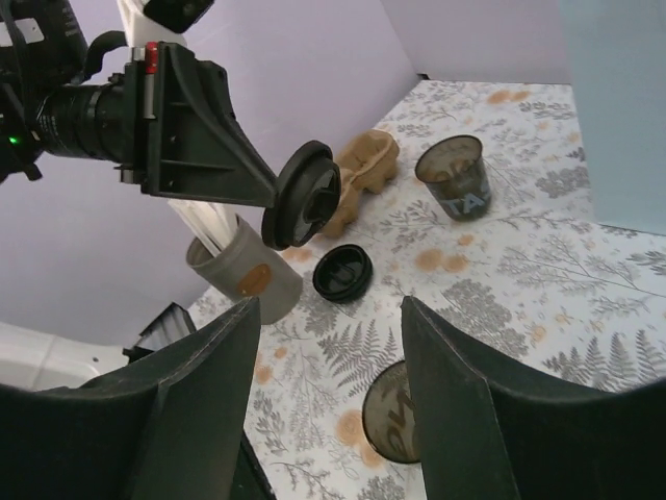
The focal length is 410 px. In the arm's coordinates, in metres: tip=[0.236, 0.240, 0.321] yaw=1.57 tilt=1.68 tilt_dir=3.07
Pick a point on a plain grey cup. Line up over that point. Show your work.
Plain grey cup: pixel (246, 270)
Going straight down, the gripper lands: below the image
Gap right in the image ≈ -0.258 m
Gap up in the image ≈ 0.315 m
Image right, in the arm's axes = (cos(yaw), sin(yaw)) = (cos(1.57), sin(1.57)) = (0.001, 1.000)
Image up, in the arm's axes = (-sin(yaw), cos(yaw)) = (-1.000, 0.001)
Move = gap right · image right + gap up · image up = -0.258 · (0.001, 1.000) + 0.315 · (-1.000, 0.001) = (-0.315, -0.258) m
Target = tip + move = (0.236, 0.240) + (-0.315, -0.258) = (-0.079, -0.018) m
Distance to move = √((-0.315)² + (-0.258)²) = 0.407 m
Lined up to begin with (within 0.02 m)? 0.407 ≥ 0.02, so no
